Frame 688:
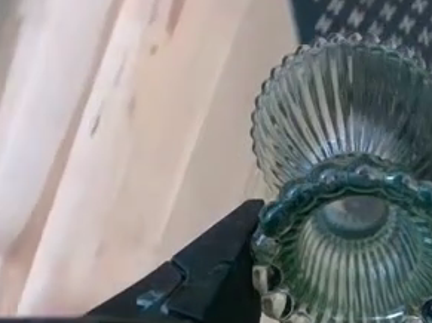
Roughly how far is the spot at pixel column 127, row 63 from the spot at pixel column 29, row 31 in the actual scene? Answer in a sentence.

The straight-line distance between the spot at pixel column 127, row 63 and the spot at pixel column 29, row 31 is 7.4 cm.

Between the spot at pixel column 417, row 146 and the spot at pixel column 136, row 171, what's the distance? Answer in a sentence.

Between the spot at pixel column 417, row 146 and the spot at pixel column 136, row 171, the distance is 30.3 cm.

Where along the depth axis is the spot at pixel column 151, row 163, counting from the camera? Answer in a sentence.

The range from the camera to the spot at pixel column 151, row 163 is 37.5 cm.

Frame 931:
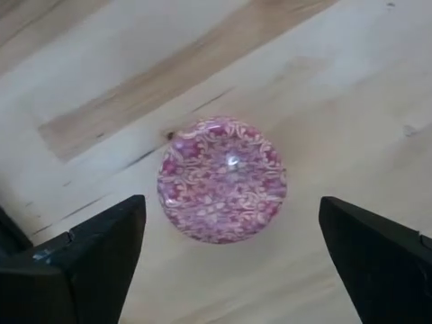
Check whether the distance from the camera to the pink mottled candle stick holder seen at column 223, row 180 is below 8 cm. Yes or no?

no

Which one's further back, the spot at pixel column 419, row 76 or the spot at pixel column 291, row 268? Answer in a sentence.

From the camera's viewpoint, the farther of the spot at pixel column 419, row 76 and the spot at pixel column 291, row 268 is the spot at pixel column 291, row 268.

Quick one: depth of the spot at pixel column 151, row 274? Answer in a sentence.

The z-distance from the camera to the spot at pixel column 151, row 274 is 20.0 cm.

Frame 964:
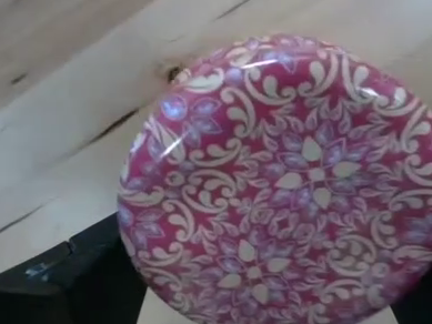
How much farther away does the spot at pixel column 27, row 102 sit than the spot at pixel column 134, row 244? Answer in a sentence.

The range offset of the spot at pixel column 27, row 102 beyond the spot at pixel column 134, row 244 is 3.4 cm.

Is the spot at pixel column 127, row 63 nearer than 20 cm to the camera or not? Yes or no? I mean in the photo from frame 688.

no

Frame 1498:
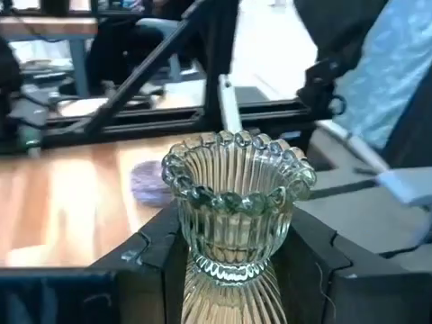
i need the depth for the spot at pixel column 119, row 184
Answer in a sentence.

The spot at pixel column 119, row 184 sits 38.5 cm from the camera.

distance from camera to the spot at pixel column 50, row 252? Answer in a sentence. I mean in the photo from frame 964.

The distance from the camera to the spot at pixel column 50, row 252 comes out to 7.2 cm.

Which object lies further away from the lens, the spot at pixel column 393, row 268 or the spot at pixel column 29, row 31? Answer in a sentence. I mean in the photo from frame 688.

Of the two, the spot at pixel column 393, row 268 and the spot at pixel column 29, row 31, the farther is the spot at pixel column 29, row 31.

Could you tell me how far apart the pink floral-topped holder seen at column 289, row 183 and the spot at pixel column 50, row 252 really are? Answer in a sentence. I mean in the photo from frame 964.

The segment joining the pink floral-topped holder seen at column 289, row 183 and the spot at pixel column 50, row 252 has a length of 4.9 cm.

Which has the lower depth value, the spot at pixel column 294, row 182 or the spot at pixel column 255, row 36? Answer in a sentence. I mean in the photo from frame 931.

In the comparison between the spot at pixel column 294, row 182 and the spot at pixel column 255, row 36, the closer to the camera is the spot at pixel column 255, row 36.

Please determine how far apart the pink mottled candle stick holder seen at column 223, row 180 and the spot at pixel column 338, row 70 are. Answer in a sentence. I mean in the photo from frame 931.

Measured in 3D, the distance from the pink mottled candle stick holder seen at column 223, row 180 to the spot at pixel column 338, row 70 is 9.3 cm.

